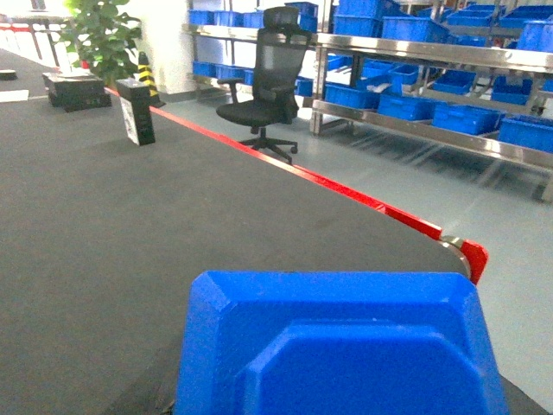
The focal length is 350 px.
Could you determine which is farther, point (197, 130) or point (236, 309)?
point (197, 130)

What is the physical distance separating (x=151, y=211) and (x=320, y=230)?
270 mm

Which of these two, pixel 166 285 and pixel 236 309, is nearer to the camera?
pixel 236 309

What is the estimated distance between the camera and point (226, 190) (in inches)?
24.98

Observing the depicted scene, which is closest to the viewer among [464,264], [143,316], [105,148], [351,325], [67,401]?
[351,325]

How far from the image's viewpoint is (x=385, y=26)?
2598 millimetres

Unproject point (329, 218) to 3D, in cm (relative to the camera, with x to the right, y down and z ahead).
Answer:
(7.2, 0.3, 55.9)

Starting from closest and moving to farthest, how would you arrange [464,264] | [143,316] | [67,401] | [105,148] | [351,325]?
1. [351,325]
2. [67,401]
3. [143,316]
4. [464,264]
5. [105,148]

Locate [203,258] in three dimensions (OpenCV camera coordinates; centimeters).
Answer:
(-10.5, 5.5, 45.5)

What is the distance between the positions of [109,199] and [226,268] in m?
0.283

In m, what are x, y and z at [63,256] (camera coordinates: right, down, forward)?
(-0.284, 0.052, 0.448)

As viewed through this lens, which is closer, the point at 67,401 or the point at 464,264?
the point at 67,401

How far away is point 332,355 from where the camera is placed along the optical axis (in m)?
0.055

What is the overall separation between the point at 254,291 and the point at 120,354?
0.316m

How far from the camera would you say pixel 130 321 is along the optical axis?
14.12 inches

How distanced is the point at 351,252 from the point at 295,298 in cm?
42.5

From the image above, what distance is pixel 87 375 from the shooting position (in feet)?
0.998

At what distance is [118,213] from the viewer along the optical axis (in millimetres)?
547

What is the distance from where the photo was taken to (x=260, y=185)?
659 millimetres

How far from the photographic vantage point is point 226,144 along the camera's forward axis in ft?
2.772

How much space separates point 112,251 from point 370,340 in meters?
0.471

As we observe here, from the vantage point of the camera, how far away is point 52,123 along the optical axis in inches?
37.13

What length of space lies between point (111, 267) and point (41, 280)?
76mm
